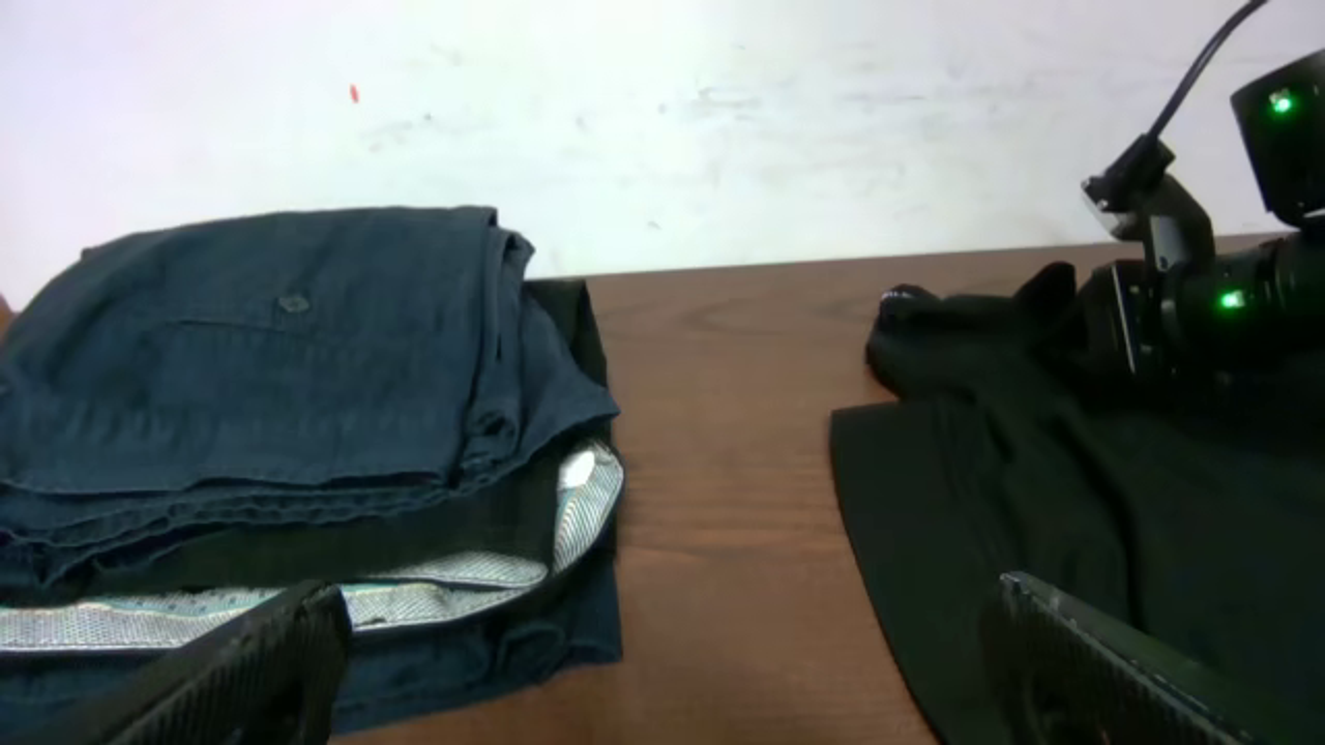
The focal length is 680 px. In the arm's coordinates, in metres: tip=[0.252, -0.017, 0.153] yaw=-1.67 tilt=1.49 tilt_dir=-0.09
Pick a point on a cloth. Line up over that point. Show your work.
Cloth: pixel (263, 379)
Going straight down, the gripper lands: below the image
Offset right in the image ≈ -0.178 m
Offset up in the image ≈ 0.182 m
Image right, in the arm's axes = (cos(yaw), sin(yaw)) = (cos(-1.67), sin(-1.67)) = (-0.099, -0.995)
Image up, in the arm's axes = (-sin(yaw), cos(yaw)) = (0.995, -0.099)
Move = offset right * image right + offset up * image up = -0.178 * (-0.099, -0.995) + 0.182 * (0.995, -0.099) = (0.199, 0.159) m
Goal = tip + move = (0.252, -0.017) + (0.199, 0.159) = (0.451, 0.142) m
Length of the move = sqrt(0.199^2 + 0.159^2) = 0.255 m
Lined up to begin with (within 0.02 m)? 0.255 >= 0.02, so no
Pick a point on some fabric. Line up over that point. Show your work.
Fabric: pixel (439, 665)
Going straight down, the gripper lands: below the image
Offset right in the image ≈ -0.091 m
Offset up in the image ≈ 0.098 m
Image right, in the arm's axes = (cos(yaw), sin(yaw)) = (cos(-1.67), sin(-1.67)) = (-0.099, -0.995)
Image up, in the arm's axes = (-sin(yaw), cos(yaw)) = (0.995, -0.099)
Move = offset right * image right + offset up * image up = -0.091 * (-0.099, -0.995) + 0.098 * (0.995, -0.099) = (0.107, 0.081) m
Goal = tip + move = (0.252, -0.017) + (0.107, 0.081) = (0.359, 0.064) m
Length of the move = sqrt(0.107^2 + 0.081^2) = 0.134 m
Lined up to begin with (within 0.02 m)? 0.134 >= 0.02, so no
